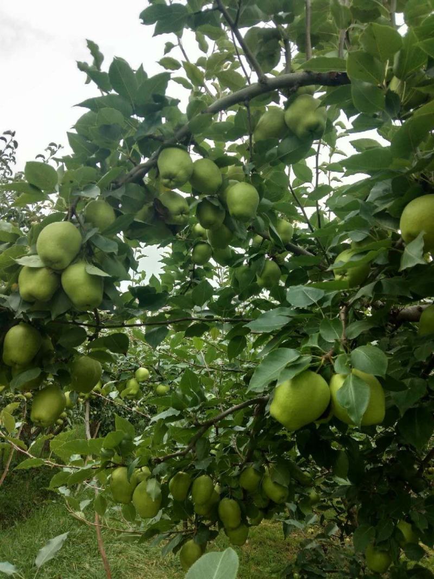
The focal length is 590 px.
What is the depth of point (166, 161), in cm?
100.4
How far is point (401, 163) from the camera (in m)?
0.809
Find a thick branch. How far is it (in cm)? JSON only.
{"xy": [240, 98], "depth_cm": 104.6}
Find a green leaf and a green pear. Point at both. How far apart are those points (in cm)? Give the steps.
Green leaf: pixel (354, 397), depth ≈ 73.6 cm
Green pear: pixel (300, 400), depth ≈ 78.3 cm
Offset in the image plane ≈ 6.2 cm
Depth offset = 78.3 - 73.6 = 4.7 cm
Straight-line distance = sqrt(offset in the image plane^2 + depth offset^2) = sqrt(6.2^2 + 4.7^2) = 7.8 cm
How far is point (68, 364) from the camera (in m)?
1.106
